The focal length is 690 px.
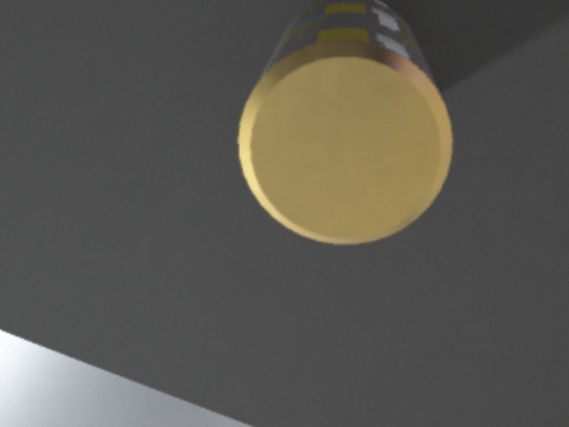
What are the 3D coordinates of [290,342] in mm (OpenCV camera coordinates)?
(4, 72, 386)

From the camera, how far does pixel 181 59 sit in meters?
0.328

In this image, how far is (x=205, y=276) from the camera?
37.3 centimetres

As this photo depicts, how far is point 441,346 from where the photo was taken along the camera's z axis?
378 mm

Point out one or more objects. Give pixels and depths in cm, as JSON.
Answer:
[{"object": "can", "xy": [346, 125], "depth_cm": 20.7}]

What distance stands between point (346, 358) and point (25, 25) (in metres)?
0.232

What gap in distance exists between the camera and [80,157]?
352 millimetres

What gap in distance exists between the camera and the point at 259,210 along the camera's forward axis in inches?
13.97

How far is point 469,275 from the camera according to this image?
35.9 cm

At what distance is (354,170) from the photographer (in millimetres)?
212

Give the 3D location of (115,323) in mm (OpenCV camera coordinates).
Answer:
(-92, 61, 390)

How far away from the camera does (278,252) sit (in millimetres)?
363
